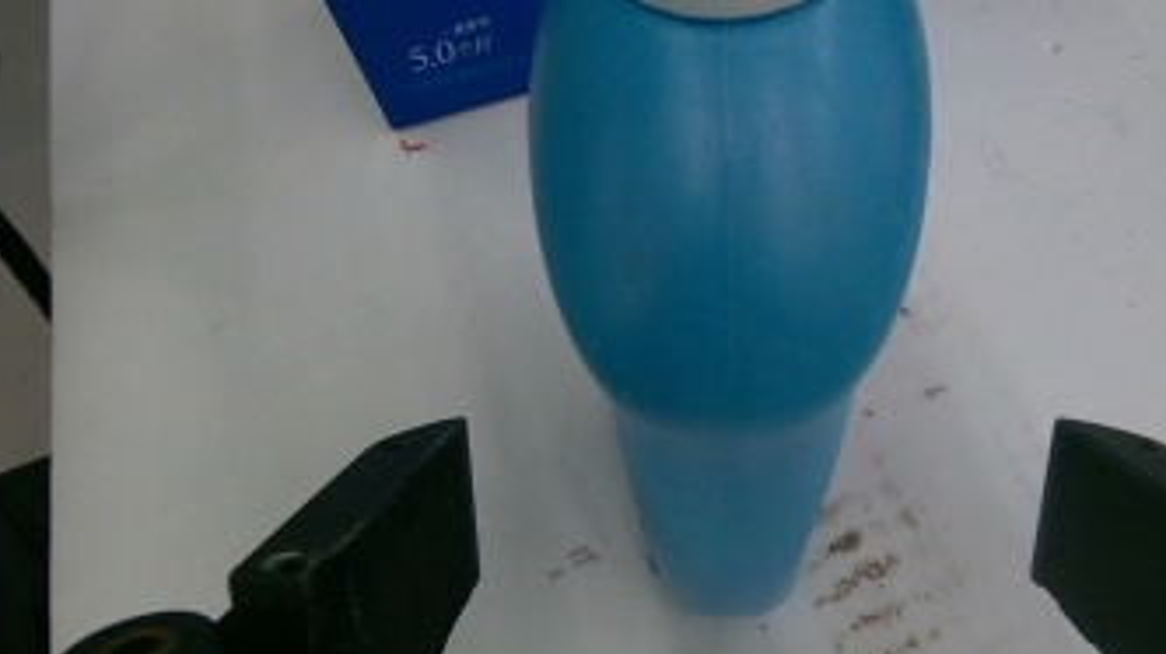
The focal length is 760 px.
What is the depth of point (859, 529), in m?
0.233
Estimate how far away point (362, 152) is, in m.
0.310
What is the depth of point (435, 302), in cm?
27.7
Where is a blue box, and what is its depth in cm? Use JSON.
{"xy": [442, 50], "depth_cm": 28.9}
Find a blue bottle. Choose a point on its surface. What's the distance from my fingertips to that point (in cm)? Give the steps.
Where the fingertips would meet: at (745, 463), depth ~ 11.2 cm
Blue bottle: at (733, 120), depth ~ 8.2 cm
Forward = object depth - fingertip depth = 8.2 - 11.2 = -3.0 cm
Right of the fingertips ~ -0.4 cm
Down from the fingertips ~ -3.9 cm
Distance = sqrt(forward**2 + right**2 + down**2) = sqrt((-3.0)**2 + (-0.4)**2 + (-3.9)**2) = 4.9 cm
